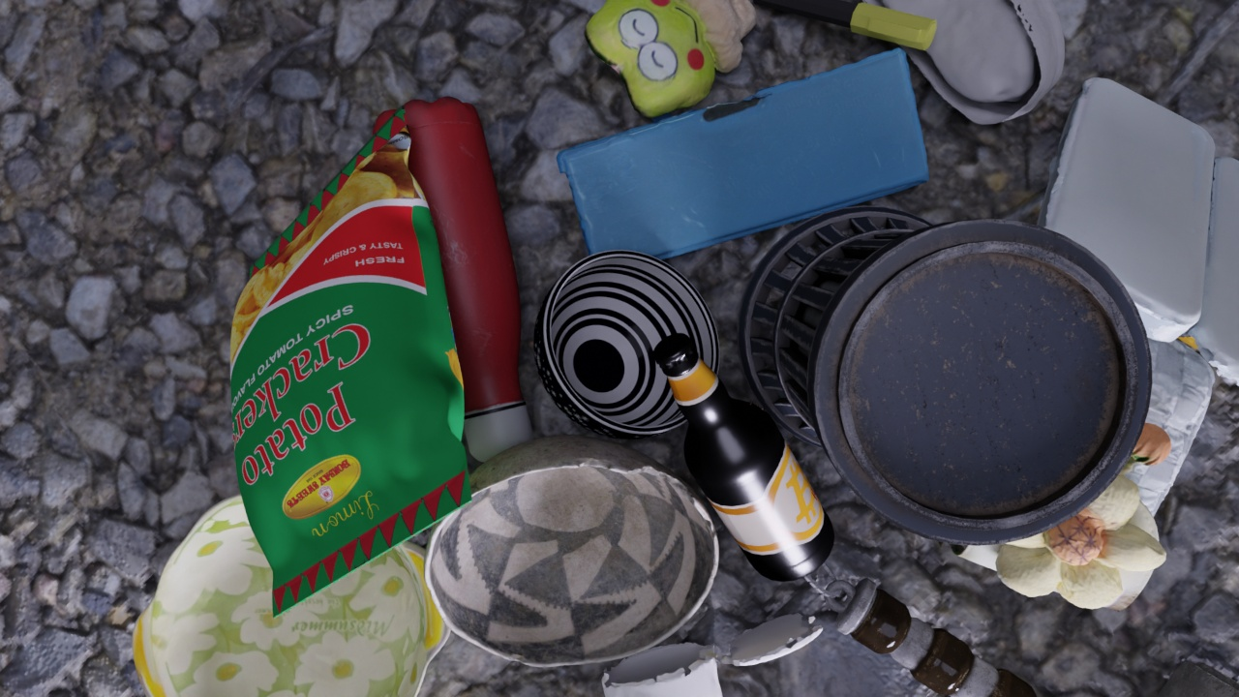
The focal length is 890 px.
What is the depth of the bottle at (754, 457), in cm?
53.7
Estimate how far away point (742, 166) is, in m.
0.571
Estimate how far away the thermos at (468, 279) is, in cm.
59.1
